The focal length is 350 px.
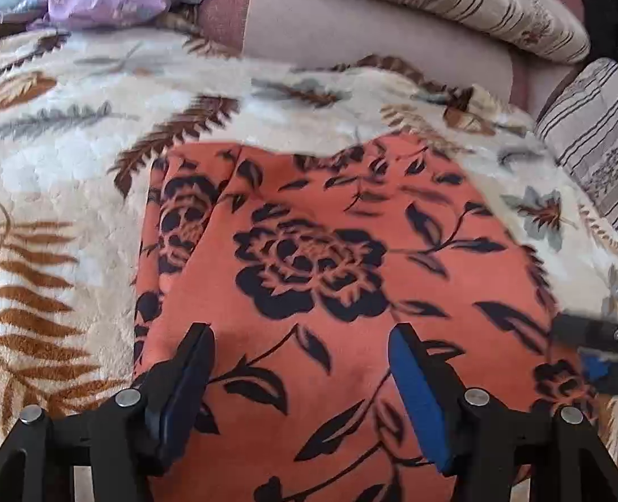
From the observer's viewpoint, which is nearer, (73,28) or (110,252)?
(110,252)

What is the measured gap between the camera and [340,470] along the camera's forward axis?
0.102 meters

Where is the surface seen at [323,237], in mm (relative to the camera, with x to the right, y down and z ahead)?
(8, -7, 179)

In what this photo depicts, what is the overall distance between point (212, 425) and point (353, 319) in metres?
0.072

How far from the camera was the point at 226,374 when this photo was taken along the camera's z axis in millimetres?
118

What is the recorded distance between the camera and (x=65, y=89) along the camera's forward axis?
311mm

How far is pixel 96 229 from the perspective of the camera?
196mm

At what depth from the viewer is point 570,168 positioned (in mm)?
577

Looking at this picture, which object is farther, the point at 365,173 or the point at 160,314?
the point at 365,173

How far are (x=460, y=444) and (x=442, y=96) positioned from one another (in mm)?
654

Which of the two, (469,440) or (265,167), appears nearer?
(469,440)

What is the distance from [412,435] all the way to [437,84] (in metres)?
0.636

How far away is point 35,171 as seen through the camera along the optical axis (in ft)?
0.700

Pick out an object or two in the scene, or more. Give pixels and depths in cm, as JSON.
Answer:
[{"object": "orange floral garment", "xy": [334, 281], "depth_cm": 15.7}]

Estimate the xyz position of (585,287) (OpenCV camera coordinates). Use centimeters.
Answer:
(32.5, 4.6, 31.1)

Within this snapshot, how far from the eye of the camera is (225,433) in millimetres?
103

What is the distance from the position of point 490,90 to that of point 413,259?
0.694m

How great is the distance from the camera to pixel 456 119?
572mm
